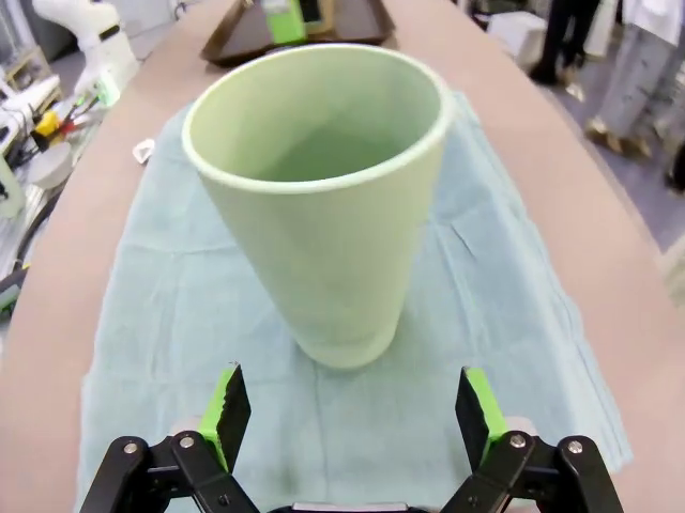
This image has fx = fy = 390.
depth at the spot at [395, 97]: 14.0 centimeters.
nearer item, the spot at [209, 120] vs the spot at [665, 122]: The spot at [209, 120].
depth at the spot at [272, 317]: 25.1 centimeters.
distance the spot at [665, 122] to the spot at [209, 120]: 254.0 centimeters.
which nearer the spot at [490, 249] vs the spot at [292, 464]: The spot at [292, 464].
